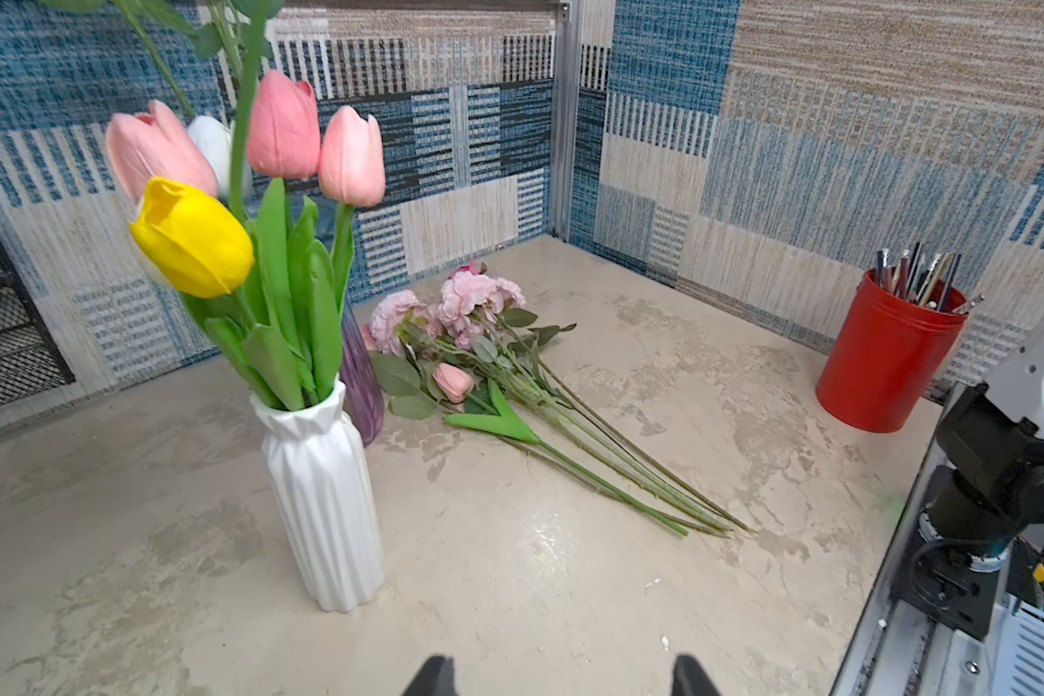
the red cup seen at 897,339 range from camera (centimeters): 56
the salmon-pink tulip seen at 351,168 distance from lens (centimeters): 26
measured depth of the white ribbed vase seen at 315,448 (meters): 0.32
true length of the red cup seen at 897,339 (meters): 0.15
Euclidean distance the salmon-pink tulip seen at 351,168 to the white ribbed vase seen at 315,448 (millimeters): 155
